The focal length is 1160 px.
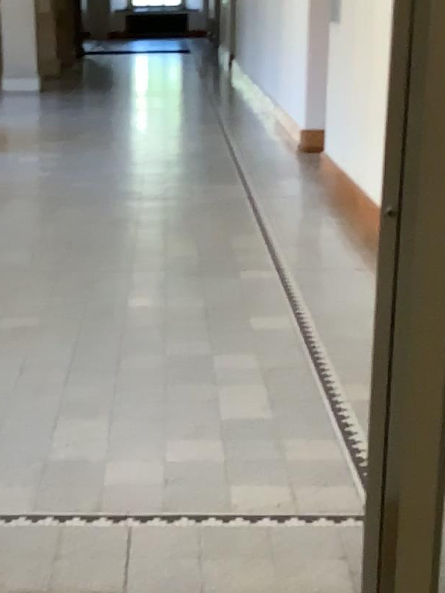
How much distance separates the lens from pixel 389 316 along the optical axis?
218cm

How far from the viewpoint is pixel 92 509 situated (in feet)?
11.4

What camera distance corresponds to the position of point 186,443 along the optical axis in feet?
13.1

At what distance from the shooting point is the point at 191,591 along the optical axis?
2.99m

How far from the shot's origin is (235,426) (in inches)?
162

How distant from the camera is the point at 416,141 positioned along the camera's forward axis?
6.80ft

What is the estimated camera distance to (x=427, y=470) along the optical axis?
2.23 metres

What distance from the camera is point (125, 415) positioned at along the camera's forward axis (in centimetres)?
423
